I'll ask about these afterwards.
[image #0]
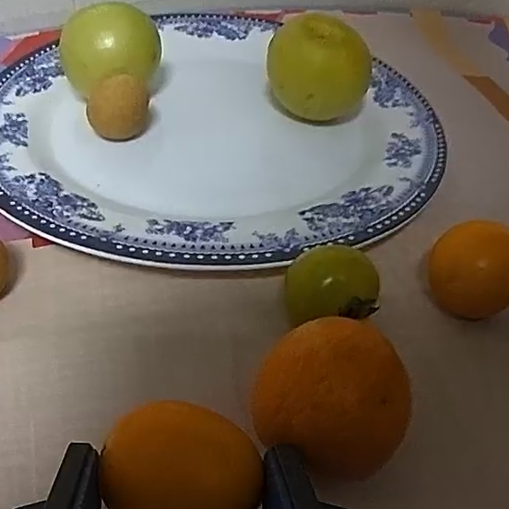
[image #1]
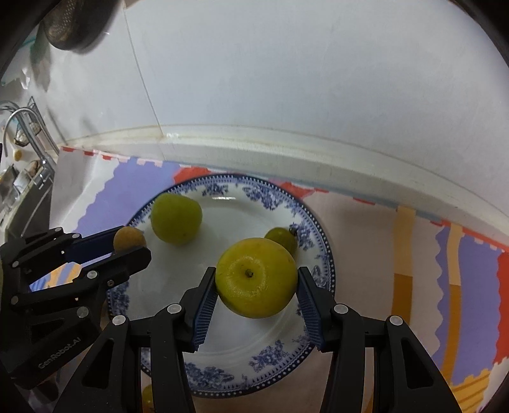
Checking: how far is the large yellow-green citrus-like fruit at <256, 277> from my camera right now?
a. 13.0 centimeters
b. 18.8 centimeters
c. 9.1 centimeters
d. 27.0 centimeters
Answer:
c
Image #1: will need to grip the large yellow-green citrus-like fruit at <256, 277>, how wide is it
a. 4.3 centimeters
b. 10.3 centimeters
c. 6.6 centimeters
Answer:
a
